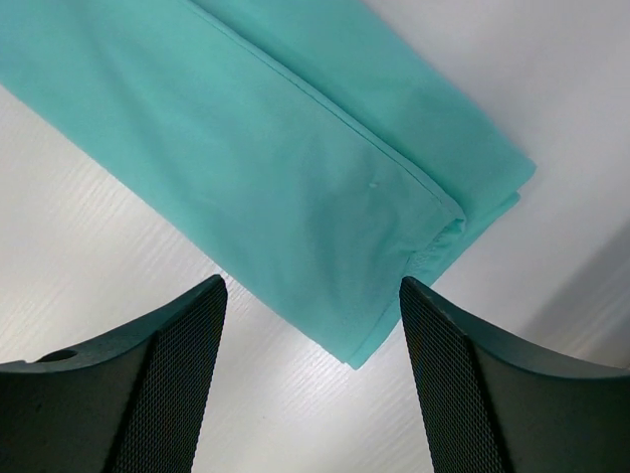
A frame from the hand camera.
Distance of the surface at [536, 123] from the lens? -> approximately 8.4 inches
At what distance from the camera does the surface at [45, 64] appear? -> approximately 9.7 inches
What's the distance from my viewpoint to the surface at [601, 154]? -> approximately 8.4 inches
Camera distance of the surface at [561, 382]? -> approximately 2.0 inches
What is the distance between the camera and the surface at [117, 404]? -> approximately 2.8 inches
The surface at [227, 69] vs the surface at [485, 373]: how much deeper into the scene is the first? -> approximately 6.2 inches
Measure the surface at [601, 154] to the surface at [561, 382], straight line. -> approximately 8.4 inches
